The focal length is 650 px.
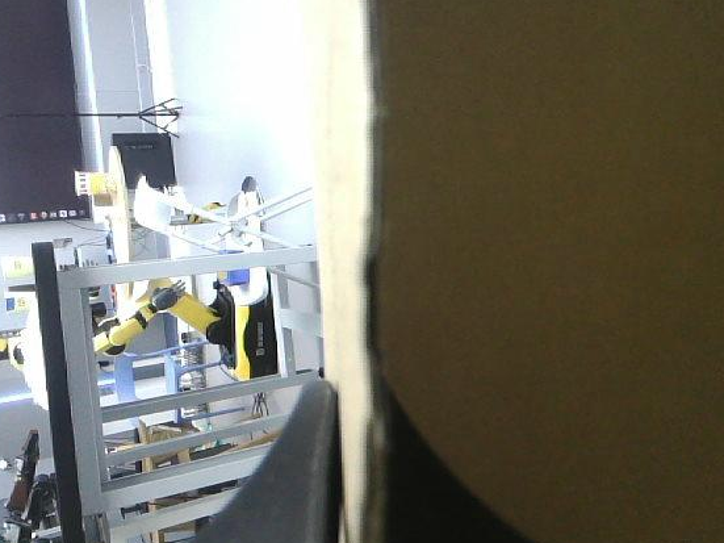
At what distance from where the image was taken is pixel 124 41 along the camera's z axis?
4.691m

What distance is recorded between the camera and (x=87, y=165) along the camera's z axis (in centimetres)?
455.5

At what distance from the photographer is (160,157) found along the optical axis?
4780 millimetres

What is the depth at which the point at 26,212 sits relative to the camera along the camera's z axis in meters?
4.358

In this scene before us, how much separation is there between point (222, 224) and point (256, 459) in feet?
3.213

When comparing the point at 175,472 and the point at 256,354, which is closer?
the point at 175,472

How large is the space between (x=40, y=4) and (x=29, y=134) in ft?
2.998

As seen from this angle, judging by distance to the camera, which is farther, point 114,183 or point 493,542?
point 114,183

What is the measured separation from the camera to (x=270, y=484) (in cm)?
8.2

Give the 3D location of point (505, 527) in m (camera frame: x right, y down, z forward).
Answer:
(0.015, 0.028, 0.072)

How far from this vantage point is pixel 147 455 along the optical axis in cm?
281.8

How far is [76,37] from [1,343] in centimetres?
223.2

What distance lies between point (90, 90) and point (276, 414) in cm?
277.3

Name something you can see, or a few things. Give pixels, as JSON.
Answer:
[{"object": "board", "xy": [556, 234]}]

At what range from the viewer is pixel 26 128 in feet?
14.368

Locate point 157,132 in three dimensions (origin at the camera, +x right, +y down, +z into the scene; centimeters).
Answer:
(-153.2, -104.3, 479.9)

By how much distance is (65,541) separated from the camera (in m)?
1.604

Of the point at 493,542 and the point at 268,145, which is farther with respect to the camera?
the point at 268,145
